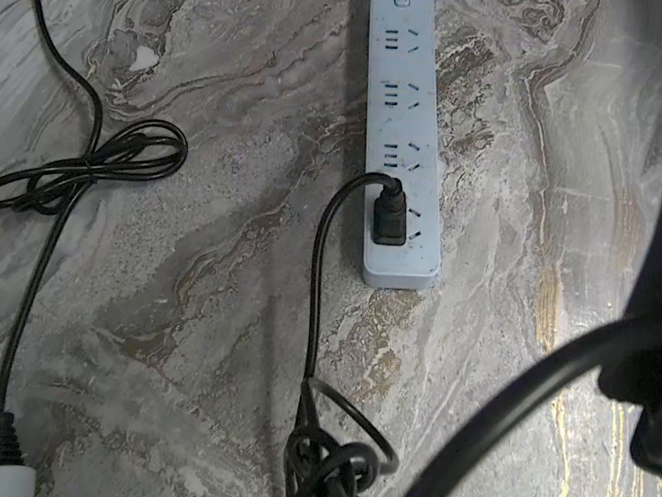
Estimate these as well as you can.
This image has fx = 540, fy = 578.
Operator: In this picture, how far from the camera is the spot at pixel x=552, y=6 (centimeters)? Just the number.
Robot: 40.3
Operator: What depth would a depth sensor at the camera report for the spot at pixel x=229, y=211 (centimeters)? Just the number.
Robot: 34.5
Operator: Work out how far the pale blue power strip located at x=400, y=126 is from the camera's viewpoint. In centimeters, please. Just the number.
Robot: 33.4
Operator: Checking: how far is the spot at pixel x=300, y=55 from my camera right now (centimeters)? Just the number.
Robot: 39.1
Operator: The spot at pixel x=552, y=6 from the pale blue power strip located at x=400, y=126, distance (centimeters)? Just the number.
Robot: 17.3
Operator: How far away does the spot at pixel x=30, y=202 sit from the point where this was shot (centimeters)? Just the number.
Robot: 33.6
